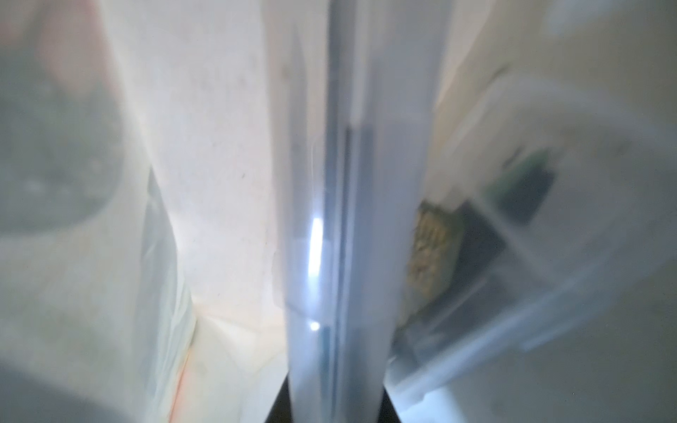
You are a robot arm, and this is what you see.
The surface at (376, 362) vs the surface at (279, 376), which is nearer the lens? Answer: surface at (376, 362)
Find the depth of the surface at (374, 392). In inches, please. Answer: 2.7
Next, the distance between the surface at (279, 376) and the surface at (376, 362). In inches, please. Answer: 4.5
